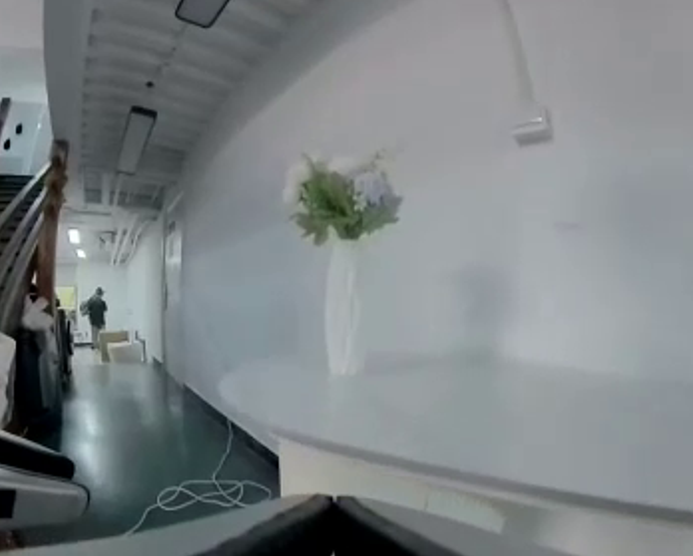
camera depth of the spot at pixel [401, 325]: 0.9 m.
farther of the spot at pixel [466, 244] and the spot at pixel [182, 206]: The spot at pixel [182, 206].
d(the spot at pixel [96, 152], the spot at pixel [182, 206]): 1.2 m.
